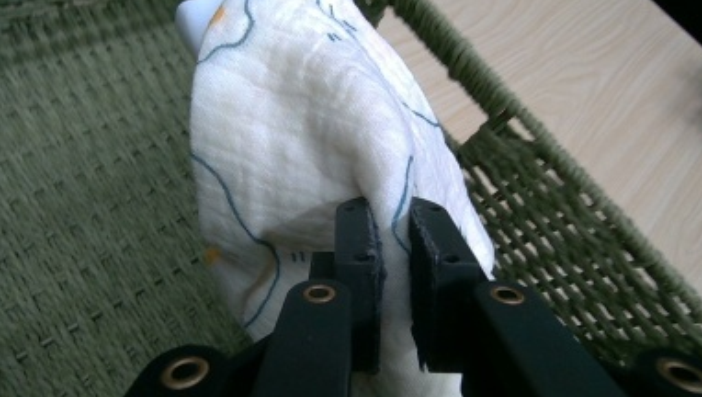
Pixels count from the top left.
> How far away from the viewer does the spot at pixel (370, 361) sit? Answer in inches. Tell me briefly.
It's roughly 3.2 inches from the lens.
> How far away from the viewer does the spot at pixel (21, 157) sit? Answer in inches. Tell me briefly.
It's roughly 8.6 inches from the lens.
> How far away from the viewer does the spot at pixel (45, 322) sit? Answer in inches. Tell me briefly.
It's roughly 7.4 inches from the lens.
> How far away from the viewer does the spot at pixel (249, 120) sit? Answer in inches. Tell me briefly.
It's roughly 4.3 inches from the lens.
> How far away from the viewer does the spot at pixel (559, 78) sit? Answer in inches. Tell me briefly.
It's roughly 15.7 inches from the lens.
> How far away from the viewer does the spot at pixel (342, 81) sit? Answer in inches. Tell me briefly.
It's roughly 3.9 inches from the lens.
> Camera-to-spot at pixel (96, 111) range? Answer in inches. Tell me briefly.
The depth is 9.5 inches.
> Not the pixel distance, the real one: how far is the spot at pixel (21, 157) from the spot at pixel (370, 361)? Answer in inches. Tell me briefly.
I get 9.3 inches.
